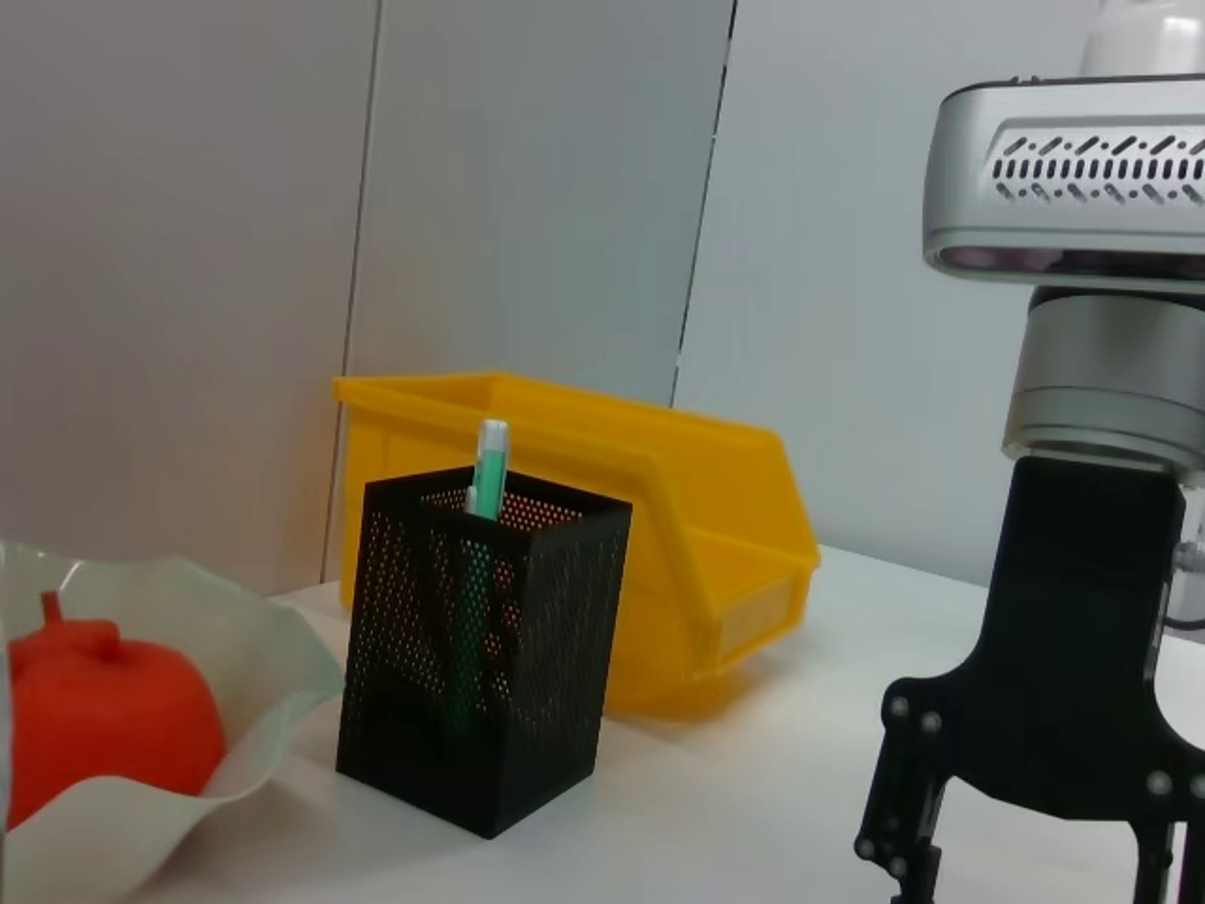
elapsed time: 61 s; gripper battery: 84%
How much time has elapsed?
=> 61 s
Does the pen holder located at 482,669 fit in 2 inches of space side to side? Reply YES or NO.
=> NO
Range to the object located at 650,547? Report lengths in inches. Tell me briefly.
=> I'd say 19.2 inches.
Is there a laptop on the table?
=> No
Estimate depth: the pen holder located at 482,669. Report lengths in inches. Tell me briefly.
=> Around 15.2 inches.
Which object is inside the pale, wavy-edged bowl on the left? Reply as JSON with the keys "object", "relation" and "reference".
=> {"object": "red fruit-like object", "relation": "in", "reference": "pale wavy-edged bowl"}
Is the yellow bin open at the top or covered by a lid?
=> Open at the top
